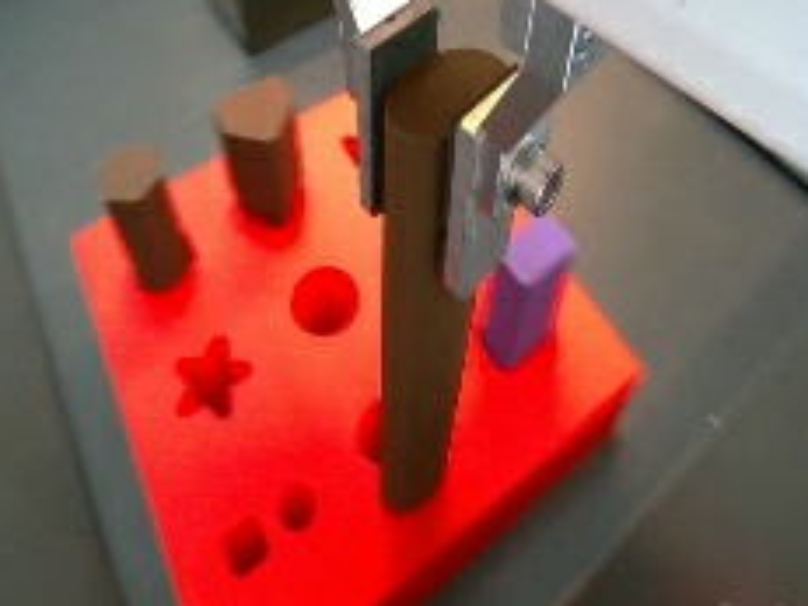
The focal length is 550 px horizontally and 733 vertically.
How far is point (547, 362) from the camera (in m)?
0.279
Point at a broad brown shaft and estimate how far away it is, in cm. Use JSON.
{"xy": [424, 327], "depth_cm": 15.9}
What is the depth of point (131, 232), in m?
0.272
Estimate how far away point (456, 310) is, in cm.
15.9
